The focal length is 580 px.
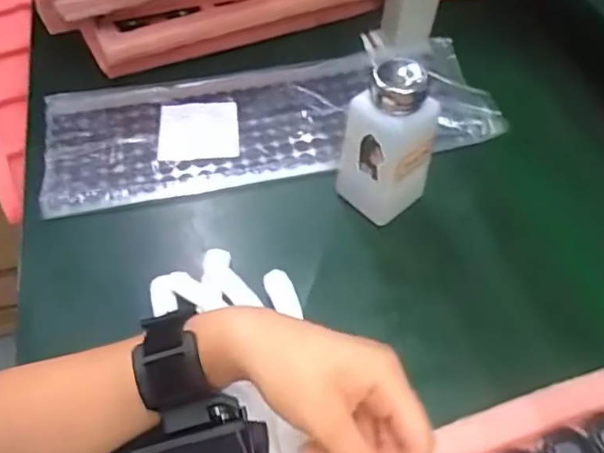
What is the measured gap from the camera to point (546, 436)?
14.17 inches

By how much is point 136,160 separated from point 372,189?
0.21 m

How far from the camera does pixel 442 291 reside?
43.3 centimetres

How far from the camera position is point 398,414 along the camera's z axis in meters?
0.29

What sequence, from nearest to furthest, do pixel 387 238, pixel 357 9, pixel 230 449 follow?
pixel 230 449 → pixel 387 238 → pixel 357 9

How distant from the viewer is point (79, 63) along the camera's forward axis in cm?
55.2

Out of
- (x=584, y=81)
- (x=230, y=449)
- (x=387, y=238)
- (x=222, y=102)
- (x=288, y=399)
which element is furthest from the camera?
(x=584, y=81)

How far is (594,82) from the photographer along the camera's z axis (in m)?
0.69

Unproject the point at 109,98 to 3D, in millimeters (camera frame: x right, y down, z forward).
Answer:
(-183, -122, 542)

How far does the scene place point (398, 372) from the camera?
0.29 m

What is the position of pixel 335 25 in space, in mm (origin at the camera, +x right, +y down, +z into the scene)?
(37, -225, 630)

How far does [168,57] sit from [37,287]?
25.8 cm

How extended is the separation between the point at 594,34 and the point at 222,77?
449 millimetres

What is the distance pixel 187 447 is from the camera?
315 millimetres

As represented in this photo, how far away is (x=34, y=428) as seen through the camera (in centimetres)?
32.3

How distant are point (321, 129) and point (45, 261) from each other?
10.01 inches

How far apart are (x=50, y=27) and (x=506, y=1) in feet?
1.74

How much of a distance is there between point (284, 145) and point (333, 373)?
0.28 meters

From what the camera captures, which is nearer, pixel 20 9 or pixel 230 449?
pixel 230 449

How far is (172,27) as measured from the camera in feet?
1.76

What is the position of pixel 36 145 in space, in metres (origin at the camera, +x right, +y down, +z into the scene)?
(-0.235, -0.073, 0.508)

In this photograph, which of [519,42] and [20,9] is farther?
[20,9]

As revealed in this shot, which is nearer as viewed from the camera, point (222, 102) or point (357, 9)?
point (222, 102)
